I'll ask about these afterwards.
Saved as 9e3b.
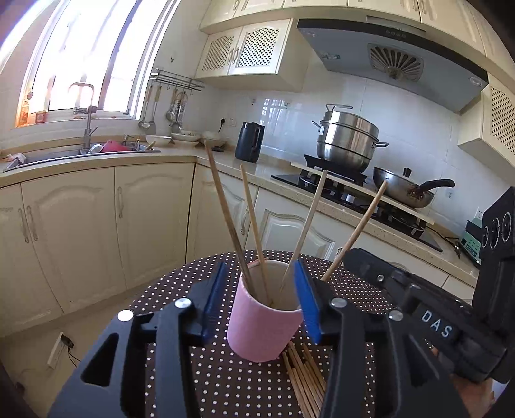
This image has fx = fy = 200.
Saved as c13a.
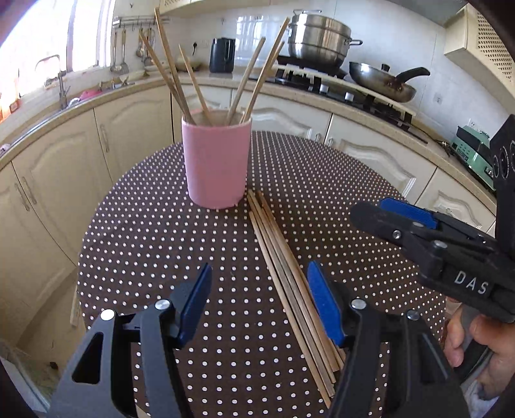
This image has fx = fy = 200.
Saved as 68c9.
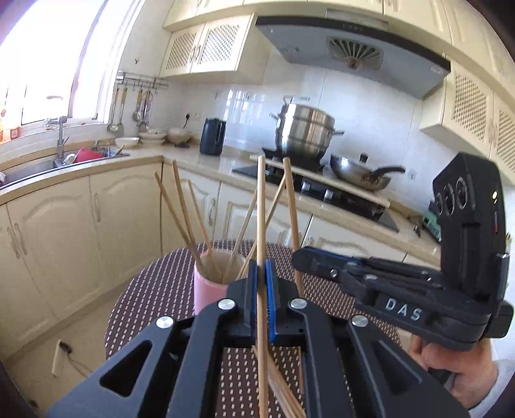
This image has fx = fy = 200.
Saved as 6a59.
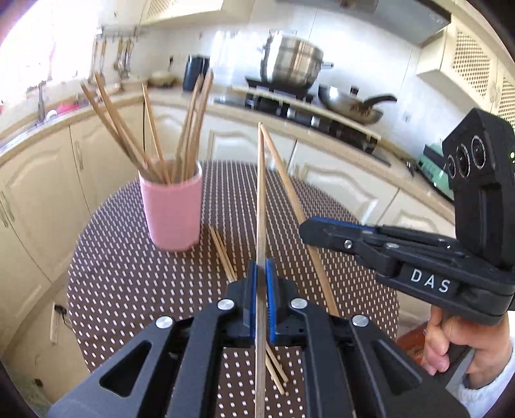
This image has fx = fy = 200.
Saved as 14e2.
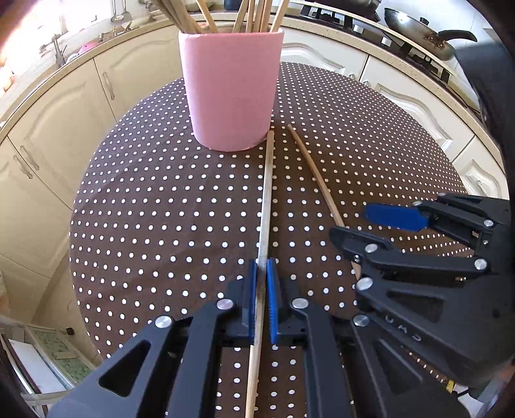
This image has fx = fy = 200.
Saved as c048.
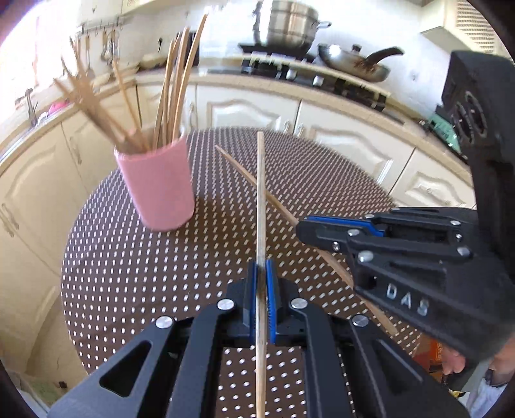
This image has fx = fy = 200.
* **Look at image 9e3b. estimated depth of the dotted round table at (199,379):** 0.154 m
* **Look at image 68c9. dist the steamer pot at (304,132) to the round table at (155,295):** 0.814 m
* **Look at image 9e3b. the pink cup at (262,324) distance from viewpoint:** 0.164 m
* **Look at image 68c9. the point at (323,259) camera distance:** 0.130 m
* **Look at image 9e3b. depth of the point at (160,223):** 0.899 m
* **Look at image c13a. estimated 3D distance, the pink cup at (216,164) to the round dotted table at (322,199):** 0.170 m
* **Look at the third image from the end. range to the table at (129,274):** 0.213 m
